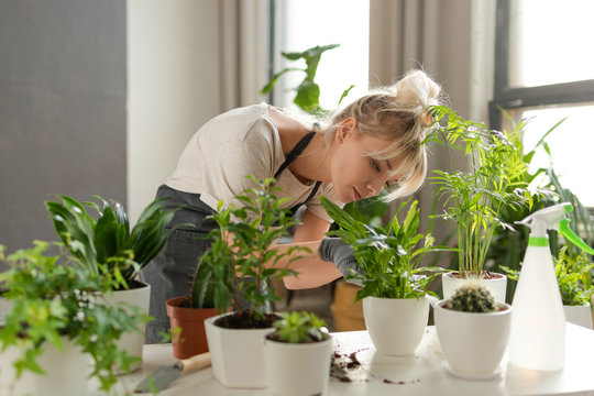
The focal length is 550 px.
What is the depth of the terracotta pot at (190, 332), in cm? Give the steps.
Opposite edges: (187, 296), (187, 358)
True size ≈ 10.2 cm
Size in pixels = 358 - 296 = 62 px
Distance = focal length × true size / size in pixels = 550 × 10.2 / 62 = 90.5 cm
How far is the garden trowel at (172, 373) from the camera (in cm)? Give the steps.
Opposite edges: (134, 392), (209, 353)
True size ≈ 12.9 cm
Size in pixels = √((209 - 134)² + (392 - 353)²) = 85 px
Distance = focal length × true size / size in pixels = 550 × 12.9 / 85 = 83.5 cm
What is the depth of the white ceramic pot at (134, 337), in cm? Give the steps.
Opposite edges: (128, 289), (135, 370)
True size ≈ 12.4 cm
Size in pixels = √((135 - 128)² + (370 - 289)²) = 81 px
Distance = focal length × true size / size in pixels = 550 × 12.4 / 81 = 84.2 cm
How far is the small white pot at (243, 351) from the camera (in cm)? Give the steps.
Opposite edges: (231, 312), (231, 388)
True size ≈ 10.9 cm
Size in pixels = 388 - 312 = 76 px
Distance = focal length × true size / size in pixels = 550 × 10.9 / 76 = 78.9 cm
